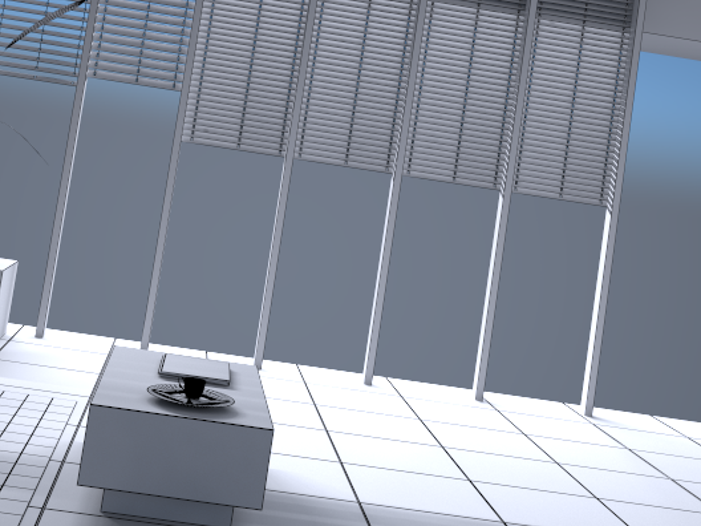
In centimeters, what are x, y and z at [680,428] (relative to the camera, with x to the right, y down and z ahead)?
(212, 104, 799)

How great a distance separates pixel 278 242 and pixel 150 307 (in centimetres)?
90

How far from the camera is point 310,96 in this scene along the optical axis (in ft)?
24.8

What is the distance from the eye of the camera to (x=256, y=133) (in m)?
7.52

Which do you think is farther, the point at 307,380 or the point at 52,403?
the point at 307,380

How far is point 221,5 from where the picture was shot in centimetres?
743

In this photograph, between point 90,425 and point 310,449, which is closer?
point 90,425

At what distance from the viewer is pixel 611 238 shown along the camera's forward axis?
7775 mm

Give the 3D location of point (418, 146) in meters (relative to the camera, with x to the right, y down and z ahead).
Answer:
(0.45, -0.76, 7.67)

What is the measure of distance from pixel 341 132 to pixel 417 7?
0.95 metres

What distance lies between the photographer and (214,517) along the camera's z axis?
4.35 metres

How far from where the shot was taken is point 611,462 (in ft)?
21.6

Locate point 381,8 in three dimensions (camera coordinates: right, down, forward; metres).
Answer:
(0.21, -1.66, 7.56)

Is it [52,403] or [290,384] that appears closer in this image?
[52,403]

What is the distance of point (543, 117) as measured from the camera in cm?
779

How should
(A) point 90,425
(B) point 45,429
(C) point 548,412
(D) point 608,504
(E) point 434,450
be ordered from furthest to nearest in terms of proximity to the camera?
1. (C) point 548,412
2. (E) point 434,450
3. (D) point 608,504
4. (B) point 45,429
5. (A) point 90,425

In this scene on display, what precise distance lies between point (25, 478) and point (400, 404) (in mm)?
3086

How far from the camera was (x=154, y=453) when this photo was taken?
13.8 feet

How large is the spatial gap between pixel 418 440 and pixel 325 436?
55cm

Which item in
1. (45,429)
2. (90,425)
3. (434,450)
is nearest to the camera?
(90,425)

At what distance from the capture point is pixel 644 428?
7775 millimetres

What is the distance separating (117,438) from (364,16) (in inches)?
163

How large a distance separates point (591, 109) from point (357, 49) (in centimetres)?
161
